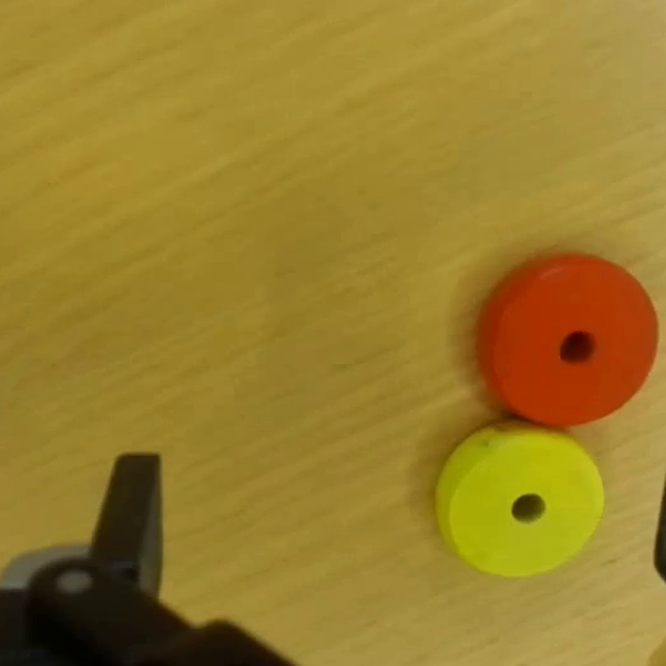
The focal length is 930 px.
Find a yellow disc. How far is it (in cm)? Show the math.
Position in the image: (520, 479)
Opposite edges: (437, 499), (602, 499)
Size in the image = 602 - 437 = 165 px
Actual size ≈ 3.7 cm
Distance from the camera = focal length × actual size / size in the image = 930 × 3.7 / 165 = 20.9 cm
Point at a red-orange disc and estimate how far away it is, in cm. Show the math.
Position in the image: (571, 320)
Opposite edges: (479, 340), (657, 340)
Size in the image = 657 - 479 = 178 px
Actual size ≈ 3.7 cm
Distance from the camera = focal length × actual size / size in the image = 930 × 3.7 / 178 = 19.3 cm
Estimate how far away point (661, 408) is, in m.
0.21
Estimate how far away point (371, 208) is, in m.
0.19
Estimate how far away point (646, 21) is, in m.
0.18
